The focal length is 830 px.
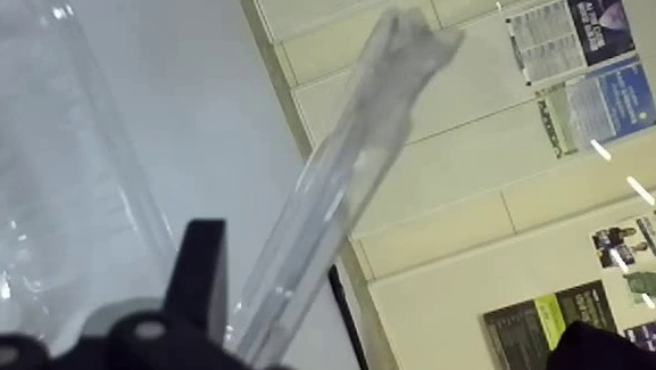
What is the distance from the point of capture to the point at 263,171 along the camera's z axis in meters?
0.78

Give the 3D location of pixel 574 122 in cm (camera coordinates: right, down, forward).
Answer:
(142.2, -36.4, 487.2)

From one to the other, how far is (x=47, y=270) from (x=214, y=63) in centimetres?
40.0

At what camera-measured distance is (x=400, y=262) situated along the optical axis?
5.05m

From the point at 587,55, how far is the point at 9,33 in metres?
4.74

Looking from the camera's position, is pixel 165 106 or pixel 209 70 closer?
pixel 165 106

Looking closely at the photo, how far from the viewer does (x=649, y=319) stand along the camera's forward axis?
5088 mm

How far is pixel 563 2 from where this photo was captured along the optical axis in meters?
4.73

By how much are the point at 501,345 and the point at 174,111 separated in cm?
482.1

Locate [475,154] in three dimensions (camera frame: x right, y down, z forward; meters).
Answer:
(0.859, -0.182, 4.906)

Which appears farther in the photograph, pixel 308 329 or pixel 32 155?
pixel 308 329

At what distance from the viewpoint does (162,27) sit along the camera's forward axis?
619mm

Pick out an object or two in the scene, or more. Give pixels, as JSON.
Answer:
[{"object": "lid", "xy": [329, 203]}]

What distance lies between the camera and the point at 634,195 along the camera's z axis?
4944 mm

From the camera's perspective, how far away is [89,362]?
11.5cm

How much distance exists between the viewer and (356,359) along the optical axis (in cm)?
88.4

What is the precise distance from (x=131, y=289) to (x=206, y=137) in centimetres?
22.9

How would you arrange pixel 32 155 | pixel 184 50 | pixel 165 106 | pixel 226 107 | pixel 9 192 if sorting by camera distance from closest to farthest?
pixel 9 192
pixel 32 155
pixel 165 106
pixel 184 50
pixel 226 107
